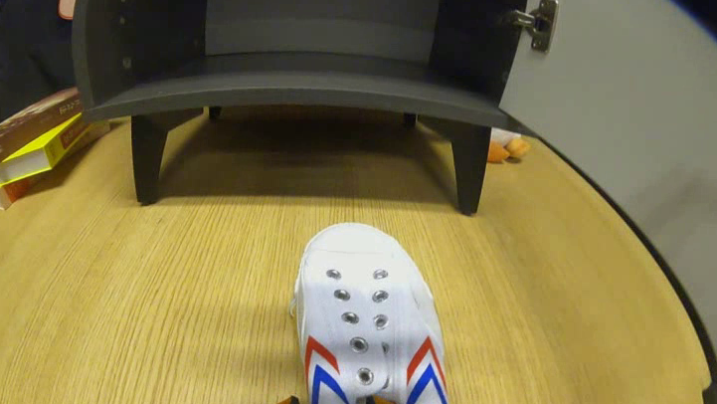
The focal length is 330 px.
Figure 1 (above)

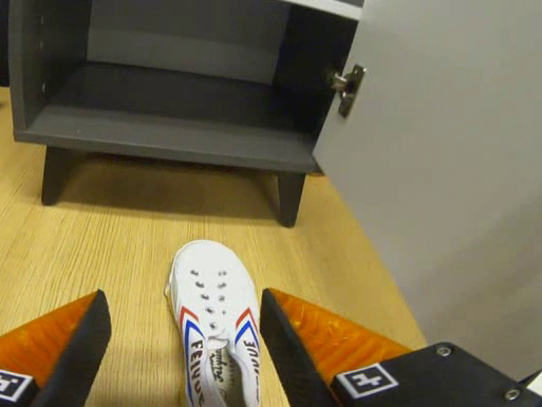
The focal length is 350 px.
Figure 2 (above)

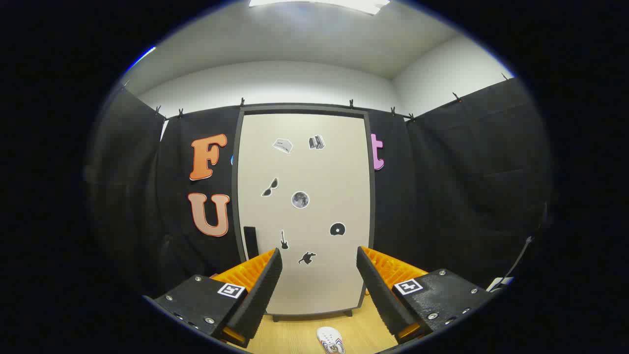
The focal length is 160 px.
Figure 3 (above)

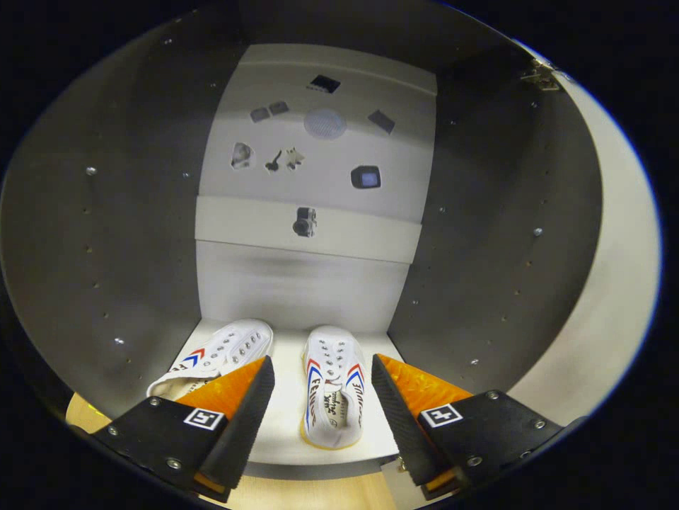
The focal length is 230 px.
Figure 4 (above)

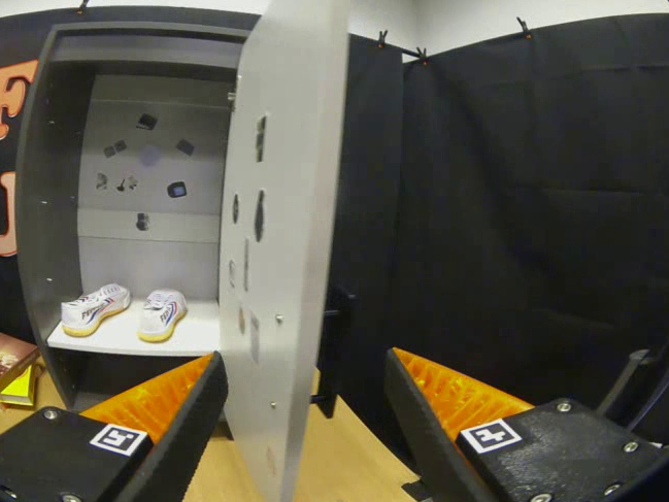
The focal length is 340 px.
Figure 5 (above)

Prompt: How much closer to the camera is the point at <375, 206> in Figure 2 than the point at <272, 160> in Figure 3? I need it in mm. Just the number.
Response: 70

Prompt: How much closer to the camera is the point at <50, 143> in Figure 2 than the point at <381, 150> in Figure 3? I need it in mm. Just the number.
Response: 845

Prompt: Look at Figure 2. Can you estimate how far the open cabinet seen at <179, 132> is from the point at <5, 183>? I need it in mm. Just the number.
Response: 247

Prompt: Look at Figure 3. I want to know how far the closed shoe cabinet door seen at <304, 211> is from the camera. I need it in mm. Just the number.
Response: 382

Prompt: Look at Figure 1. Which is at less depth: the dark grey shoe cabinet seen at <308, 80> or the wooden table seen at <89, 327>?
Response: wooden table

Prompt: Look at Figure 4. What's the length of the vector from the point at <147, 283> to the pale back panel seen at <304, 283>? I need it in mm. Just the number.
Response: 220

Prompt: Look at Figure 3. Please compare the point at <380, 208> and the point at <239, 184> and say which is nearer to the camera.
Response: point at <239, 184>

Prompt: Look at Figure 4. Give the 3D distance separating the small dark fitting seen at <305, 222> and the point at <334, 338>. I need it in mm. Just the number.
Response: 195

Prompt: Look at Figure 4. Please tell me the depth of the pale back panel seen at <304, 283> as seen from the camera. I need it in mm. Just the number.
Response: 341

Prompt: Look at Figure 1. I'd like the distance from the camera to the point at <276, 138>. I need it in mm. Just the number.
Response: 394

